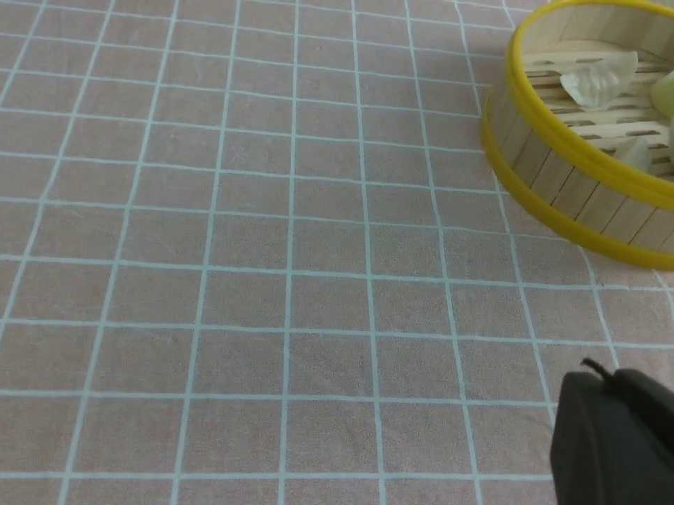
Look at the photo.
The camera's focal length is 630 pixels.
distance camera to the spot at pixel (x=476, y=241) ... 15.8in
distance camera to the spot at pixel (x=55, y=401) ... 12.1in
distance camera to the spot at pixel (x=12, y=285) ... 13.5in
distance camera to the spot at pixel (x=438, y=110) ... 18.8in
